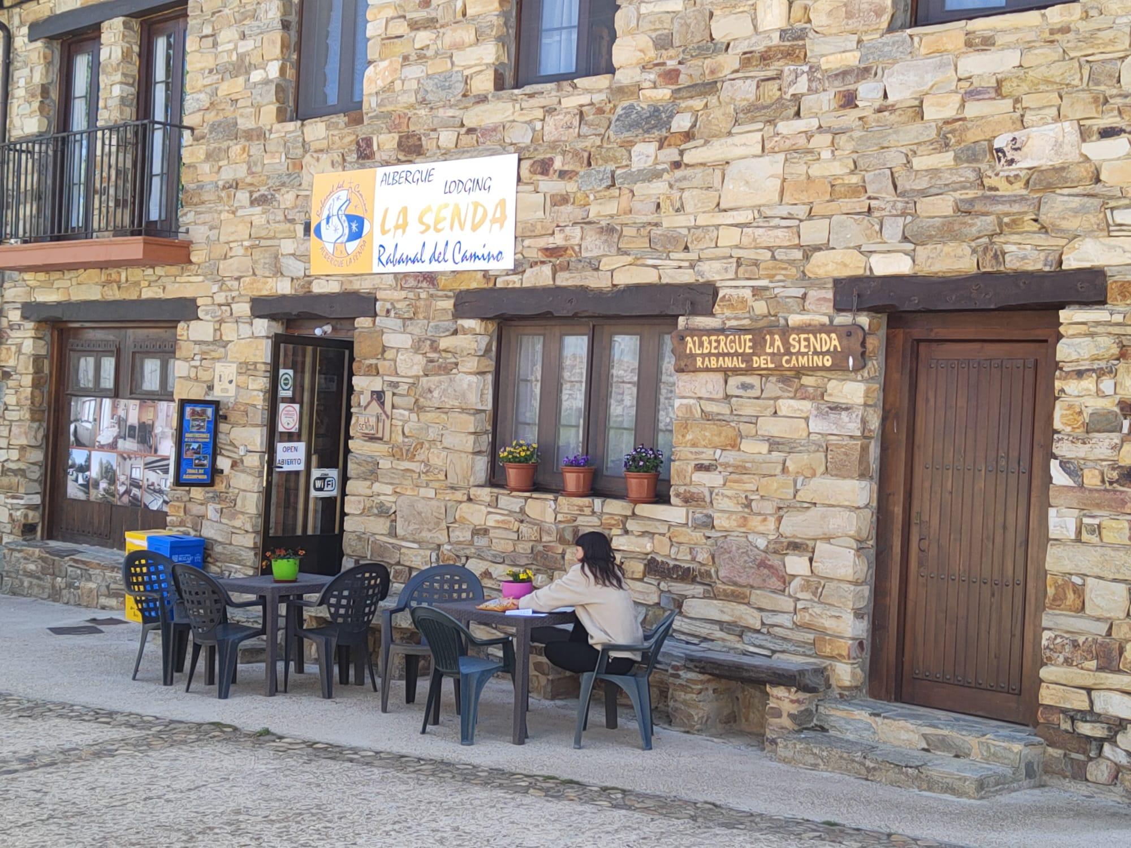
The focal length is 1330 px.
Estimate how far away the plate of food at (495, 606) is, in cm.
735.9
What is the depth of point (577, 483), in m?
8.594
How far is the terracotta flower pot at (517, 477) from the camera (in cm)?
893.8
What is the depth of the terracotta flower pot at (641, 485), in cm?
826.6
